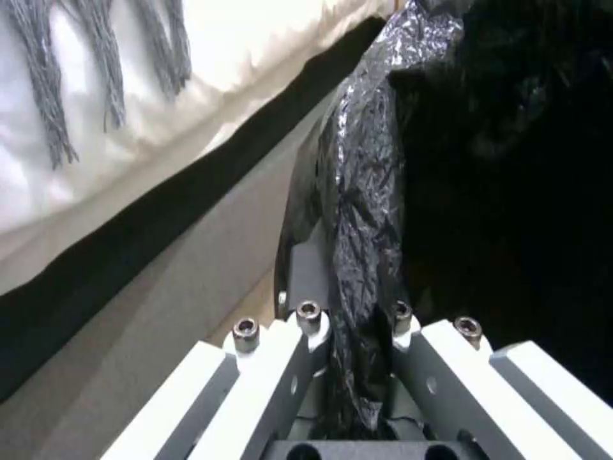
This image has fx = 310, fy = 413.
Is the spot at pixel column 143, row 276 nearer to the camera than the spot at pixel column 23, row 244, or the other way round?
Answer: Going with the spot at pixel column 23, row 244.
Give me the direct distance from the spot at pixel column 23, row 244 to the spot at pixel column 143, row 276.
Answer: Around 182 mm, point to point.
I want the one farther from the camera, the spot at pixel column 318, row 105 or the spot at pixel column 446, row 51.
Answer: That would be the spot at pixel column 318, row 105.
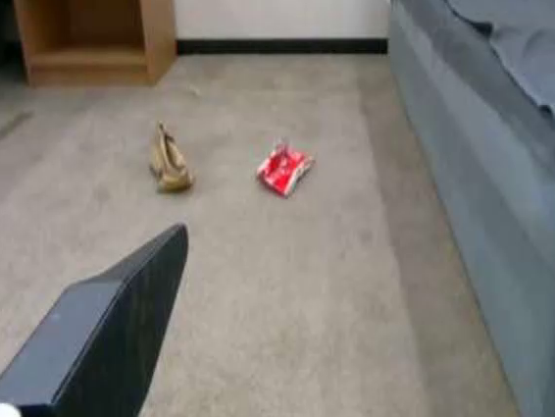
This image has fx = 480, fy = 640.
Is the spot at pixel column 494, row 40 nearer to the camera than the spot at pixel column 452, row 293, or the other way round?
Answer: Going with the spot at pixel column 494, row 40.
Give me the direct distance from the spot at pixel column 38, row 105 to the spot at pixel column 452, row 293.
Answer: Around 1279 mm, point to point.
I want the one farther from the camera, the spot at pixel column 114, row 151 or the spot at pixel column 215, row 30.
Answer: That would be the spot at pixel column 215, row 30.
